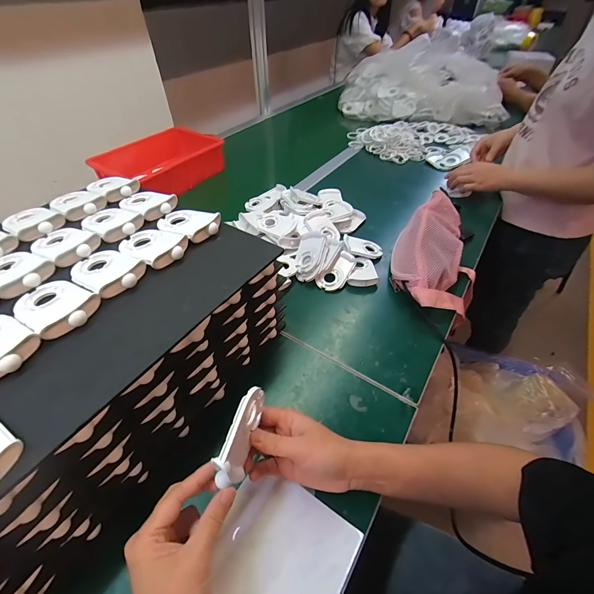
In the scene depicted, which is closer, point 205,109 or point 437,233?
point 437,233

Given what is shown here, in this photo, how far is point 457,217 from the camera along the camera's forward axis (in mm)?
640

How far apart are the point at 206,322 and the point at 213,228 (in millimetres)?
134

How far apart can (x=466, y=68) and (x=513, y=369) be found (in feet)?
3.698

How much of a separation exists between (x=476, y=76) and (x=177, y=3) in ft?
3.502

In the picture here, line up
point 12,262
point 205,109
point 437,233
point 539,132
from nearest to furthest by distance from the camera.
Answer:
point 12,262
point 437,233
point 539,132
point 205,109

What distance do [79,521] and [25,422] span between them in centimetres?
12.2

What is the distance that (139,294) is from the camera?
33.8 centimetres

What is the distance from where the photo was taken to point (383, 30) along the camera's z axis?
5.590 feet

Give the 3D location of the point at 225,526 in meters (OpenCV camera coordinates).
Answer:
(-0.077, 0.249, 0.331)

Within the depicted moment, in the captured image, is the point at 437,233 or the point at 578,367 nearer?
the point at 437,233

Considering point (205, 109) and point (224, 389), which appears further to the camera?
point (205, 109)

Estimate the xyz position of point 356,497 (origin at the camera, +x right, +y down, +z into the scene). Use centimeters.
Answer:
(6.5, 21.9, 33.4)

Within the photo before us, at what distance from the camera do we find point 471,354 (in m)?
1.113

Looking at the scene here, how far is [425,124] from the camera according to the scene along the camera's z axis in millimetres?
1086

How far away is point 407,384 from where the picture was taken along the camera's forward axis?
1.428 feet

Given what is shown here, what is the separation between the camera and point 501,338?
1.051 metres

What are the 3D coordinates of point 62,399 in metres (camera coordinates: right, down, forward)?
(-0.189, 0.082, 0.247)

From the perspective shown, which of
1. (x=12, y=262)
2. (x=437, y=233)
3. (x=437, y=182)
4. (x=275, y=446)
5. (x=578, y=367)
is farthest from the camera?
(x=578, y=367)

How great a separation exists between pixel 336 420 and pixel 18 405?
325 millimetres

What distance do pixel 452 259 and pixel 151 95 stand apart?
1253 mm

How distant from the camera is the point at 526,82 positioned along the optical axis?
126.7 cm

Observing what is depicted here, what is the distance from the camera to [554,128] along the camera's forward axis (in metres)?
0.622
